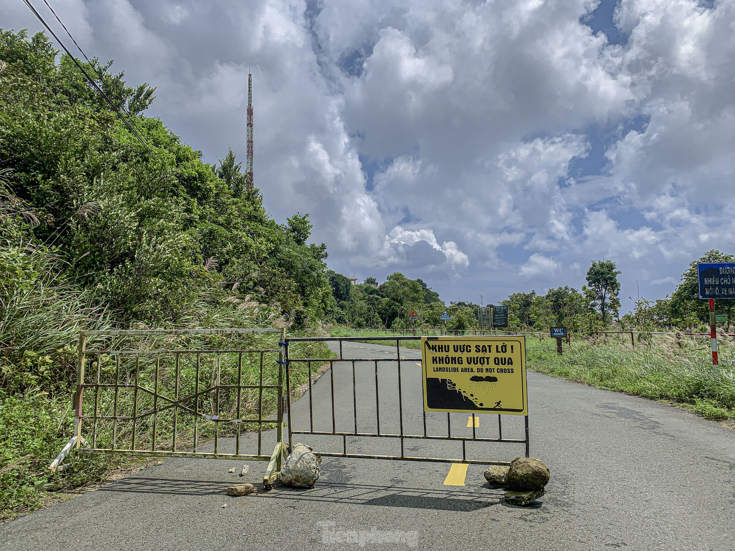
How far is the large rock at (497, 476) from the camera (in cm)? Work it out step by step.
Opposite edges: (483, 473), (507, 473)
True span ≈ 25.2 cm
Span in pixels = 507 − 483 = 24 px
Focal length ≈ 410 px
Depth = focal length × true span / span in pixels = 410 × 25.2 / 24 = 430.5 cm
